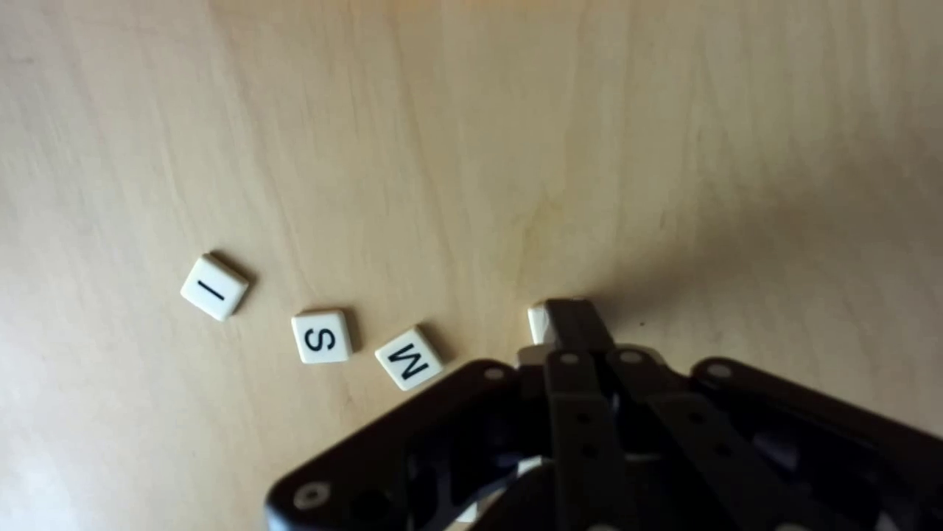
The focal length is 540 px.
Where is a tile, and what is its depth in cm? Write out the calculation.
Position in the image: (214, 286)
Edges: (190, 272), (238, 302)
Apparent size = √((238 − 190)² + (302 − 272)²) = 57 px
Real size ≈ 1.9 cm
Distance from the camera = focal length × real size ÷ apparent size = 540 × 1.9 ÷ 57 = 18.0 cm
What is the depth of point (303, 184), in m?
0.18
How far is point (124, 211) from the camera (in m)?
0.19
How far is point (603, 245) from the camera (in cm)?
17.1
